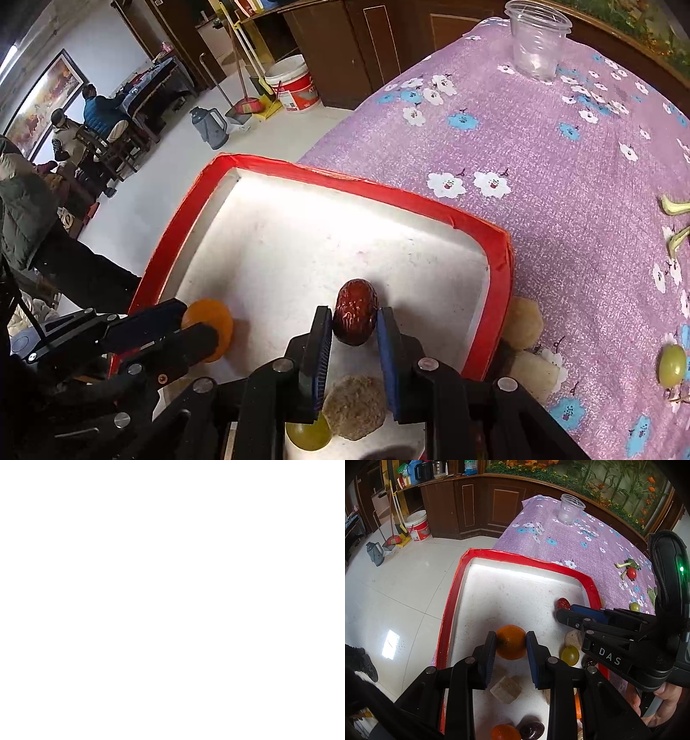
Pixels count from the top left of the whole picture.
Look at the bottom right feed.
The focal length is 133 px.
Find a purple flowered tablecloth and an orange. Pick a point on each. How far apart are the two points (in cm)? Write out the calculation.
Purple flowered tablecloth: at (582, 546), depth ≈ 28.8 cm
Orange: at (510, 642), depth ≈ 11.9 cm
Difference across the image ≈ 26.0 cm
Depth difference = 28.8 − 11.9 = 16.9 cm
Total distance = √(difference across the image² + depth difference²) = √(26.0² + 16.9²) = 31.0 cm
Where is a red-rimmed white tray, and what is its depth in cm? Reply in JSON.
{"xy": [517, 589], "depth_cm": 18.2}
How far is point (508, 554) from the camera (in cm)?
16.9
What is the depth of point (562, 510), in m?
0.306
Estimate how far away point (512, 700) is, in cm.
10.1
